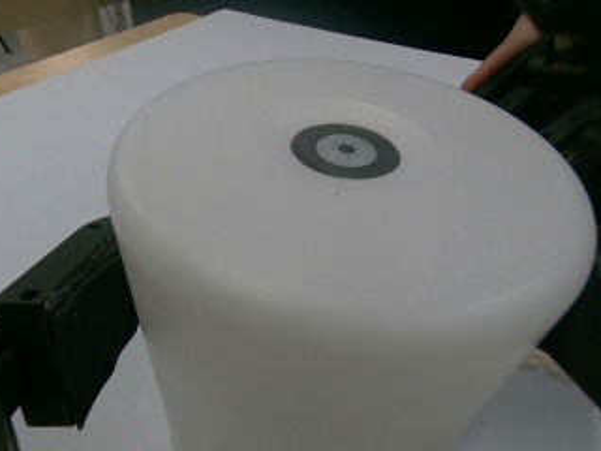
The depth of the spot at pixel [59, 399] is 7cm.
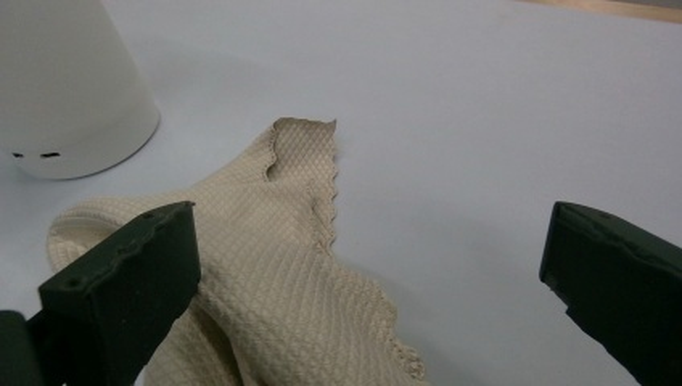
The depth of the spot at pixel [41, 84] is 16cm.
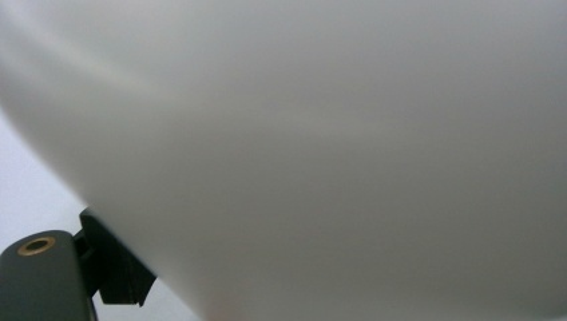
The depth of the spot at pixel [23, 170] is 17cm.
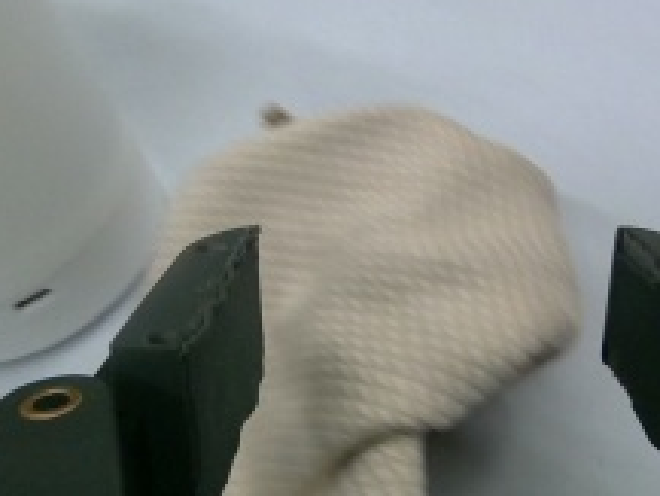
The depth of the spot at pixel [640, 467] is 13cm.
